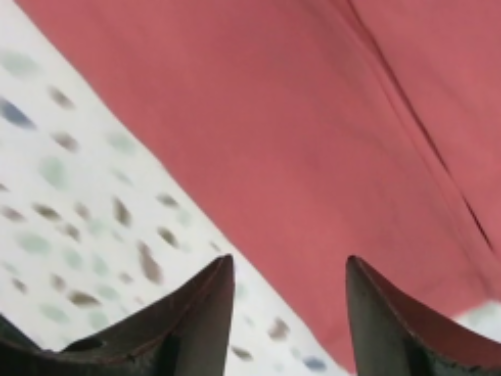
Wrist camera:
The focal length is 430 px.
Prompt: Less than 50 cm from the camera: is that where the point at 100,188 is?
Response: yes

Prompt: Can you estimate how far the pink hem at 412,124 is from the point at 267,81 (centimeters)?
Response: 7.9

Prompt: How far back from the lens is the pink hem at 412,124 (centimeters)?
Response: 22.1

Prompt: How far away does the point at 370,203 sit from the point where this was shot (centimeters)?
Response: 24.2

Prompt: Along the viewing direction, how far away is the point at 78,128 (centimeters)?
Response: 24.8

